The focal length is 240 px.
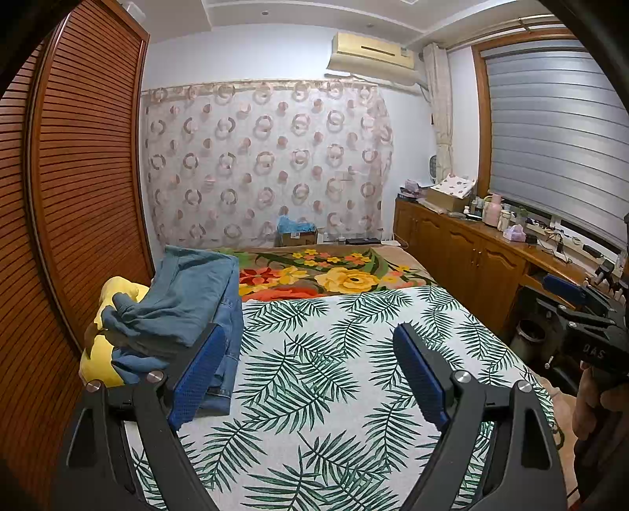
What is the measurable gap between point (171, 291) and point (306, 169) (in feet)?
6.13

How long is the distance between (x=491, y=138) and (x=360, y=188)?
130.7 centimetres

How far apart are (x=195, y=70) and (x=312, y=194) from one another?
63.73 inches

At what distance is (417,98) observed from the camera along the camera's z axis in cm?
179.9

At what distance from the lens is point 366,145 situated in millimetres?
1948

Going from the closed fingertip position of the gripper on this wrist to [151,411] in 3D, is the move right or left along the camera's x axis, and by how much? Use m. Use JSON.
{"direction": "left", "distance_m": 0.048}

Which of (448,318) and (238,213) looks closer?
(448,318)

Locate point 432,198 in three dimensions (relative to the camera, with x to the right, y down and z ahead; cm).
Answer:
(102.6, -54.8, 177.2)

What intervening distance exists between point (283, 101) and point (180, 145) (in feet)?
3.12

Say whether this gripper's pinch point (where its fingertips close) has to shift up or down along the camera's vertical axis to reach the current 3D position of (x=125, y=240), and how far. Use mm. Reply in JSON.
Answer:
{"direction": "up", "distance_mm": 143}

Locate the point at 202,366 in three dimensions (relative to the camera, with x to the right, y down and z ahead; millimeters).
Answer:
(-43, 41, 86)

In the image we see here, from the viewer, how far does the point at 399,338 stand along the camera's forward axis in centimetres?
10.5

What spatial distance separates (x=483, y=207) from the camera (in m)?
1.49

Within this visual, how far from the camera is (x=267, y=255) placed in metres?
1.39

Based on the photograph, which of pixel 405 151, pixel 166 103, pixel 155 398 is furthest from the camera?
pixel 405 151

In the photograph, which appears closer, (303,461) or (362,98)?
(303,461)

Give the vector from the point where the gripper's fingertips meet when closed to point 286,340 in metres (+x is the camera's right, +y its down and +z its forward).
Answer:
(-0.038, 0.095, 0.275)

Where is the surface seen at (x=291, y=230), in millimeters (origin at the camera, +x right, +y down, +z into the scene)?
(-138, -284, 2020)

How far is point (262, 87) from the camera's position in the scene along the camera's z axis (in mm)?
1615

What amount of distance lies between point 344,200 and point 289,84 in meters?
1.16

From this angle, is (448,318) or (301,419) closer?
(301,419)

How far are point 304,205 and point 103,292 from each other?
177.0 cm

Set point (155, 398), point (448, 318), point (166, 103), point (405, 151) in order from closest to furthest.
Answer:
point (155, 398), point (448, 318), point (166, 103), point (405, 151)

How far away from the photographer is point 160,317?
0.27 metres

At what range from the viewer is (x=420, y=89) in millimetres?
1761

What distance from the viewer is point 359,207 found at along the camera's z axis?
2160 mm

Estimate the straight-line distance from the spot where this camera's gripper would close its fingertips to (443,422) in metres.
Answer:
0.09
